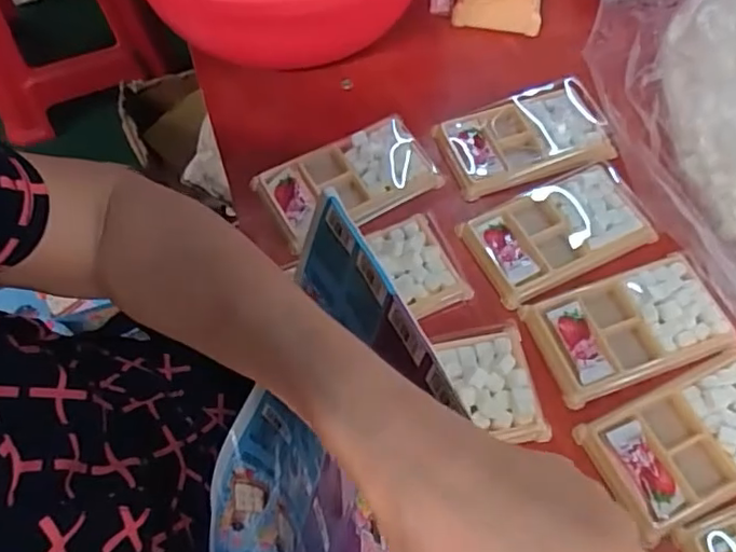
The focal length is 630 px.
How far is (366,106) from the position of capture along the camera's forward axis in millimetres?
569

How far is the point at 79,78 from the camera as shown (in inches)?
49.72

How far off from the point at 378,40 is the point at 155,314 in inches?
14.99

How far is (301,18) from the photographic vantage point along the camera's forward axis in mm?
463

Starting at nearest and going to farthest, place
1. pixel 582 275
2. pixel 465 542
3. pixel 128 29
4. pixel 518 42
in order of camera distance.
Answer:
1. pixel 465 542
2. pixel 582 275
3. pixel 518 42
4. pixel 128 29

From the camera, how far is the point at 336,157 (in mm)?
515

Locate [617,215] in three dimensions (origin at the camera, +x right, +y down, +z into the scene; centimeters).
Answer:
(19.4, -4.7, 49.1)

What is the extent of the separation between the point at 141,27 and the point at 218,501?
1.135 m

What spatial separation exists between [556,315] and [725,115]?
205 mm

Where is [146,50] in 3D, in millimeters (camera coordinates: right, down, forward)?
(-459, -468, 1308)

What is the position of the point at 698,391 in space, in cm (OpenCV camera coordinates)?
(22.2, 7.8, 42.3)

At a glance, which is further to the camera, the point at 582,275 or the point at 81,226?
the point at 582,275

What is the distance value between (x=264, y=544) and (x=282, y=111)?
14.23 inches

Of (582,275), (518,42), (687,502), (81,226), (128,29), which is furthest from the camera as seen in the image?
(128,29)

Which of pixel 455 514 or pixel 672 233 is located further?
pixel 672 233

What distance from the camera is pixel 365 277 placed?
32.8cm

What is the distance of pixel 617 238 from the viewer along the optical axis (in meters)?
0.480

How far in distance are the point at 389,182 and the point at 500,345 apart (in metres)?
0.158

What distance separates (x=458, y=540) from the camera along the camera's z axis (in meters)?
0.175

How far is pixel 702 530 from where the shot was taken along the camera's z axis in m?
0.385

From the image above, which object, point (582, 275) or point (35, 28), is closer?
point (582, 275)

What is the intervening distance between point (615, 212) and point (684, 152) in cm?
8.7

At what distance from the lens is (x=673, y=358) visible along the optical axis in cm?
43.6
